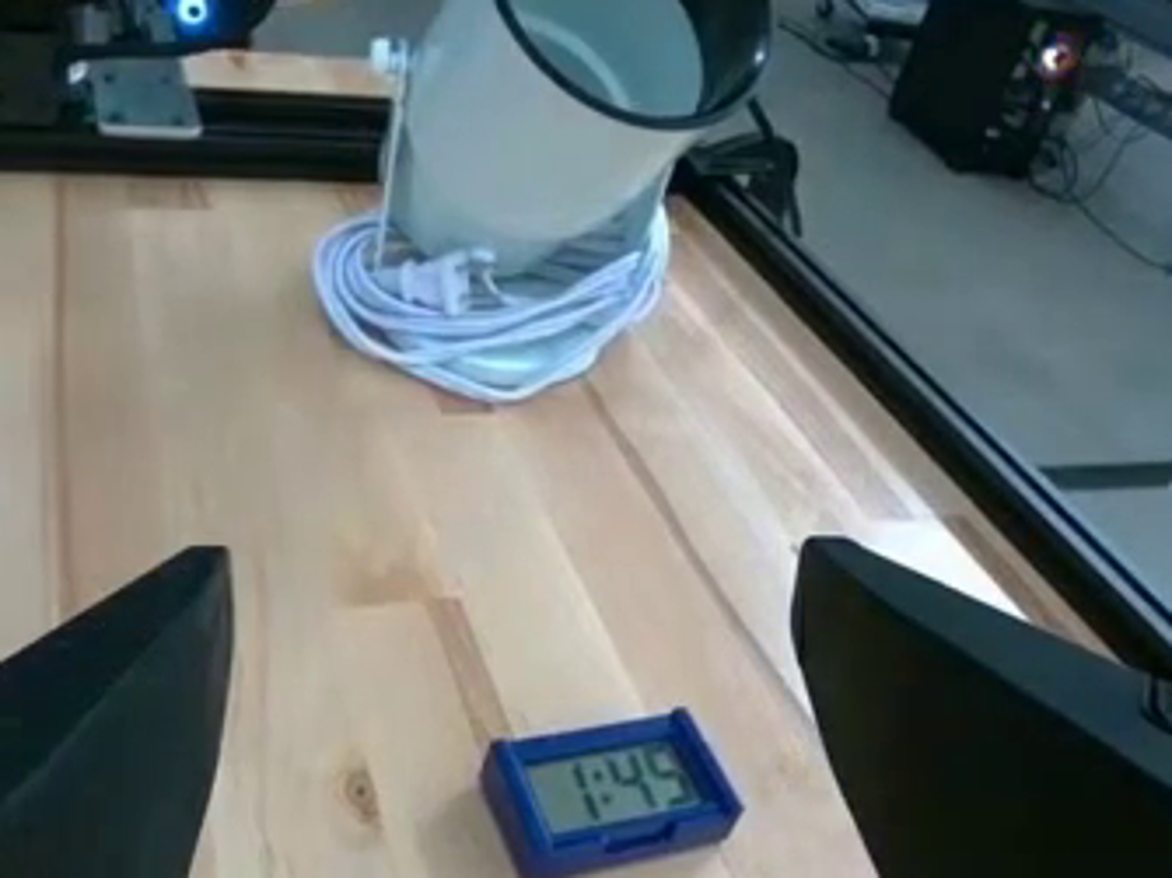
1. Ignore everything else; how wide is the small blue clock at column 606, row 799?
1.4 in
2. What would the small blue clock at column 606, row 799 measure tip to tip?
2.5 in
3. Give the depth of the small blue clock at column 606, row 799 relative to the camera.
11.9 in
